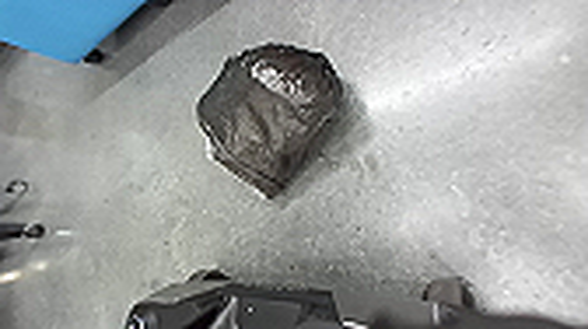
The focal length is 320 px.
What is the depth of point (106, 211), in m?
1.24
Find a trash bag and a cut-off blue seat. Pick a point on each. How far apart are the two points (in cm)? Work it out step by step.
Trash bag: pixel (271, 124), depth: about 66.8 cm
Cut-off blue seat: pixel (64, 26), depth: about 109.6 cm
Difference in the image plane: about 84.6 cm
Depth difference = 109.6 - 66.8 = 42.8 cm
Distance = sqrt(difference in the image plane^2 + depth difference^2) = sqrt(84.6^2 + 42.8^2) = 94.8 cm
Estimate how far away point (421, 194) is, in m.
0.66
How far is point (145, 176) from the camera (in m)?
1.14
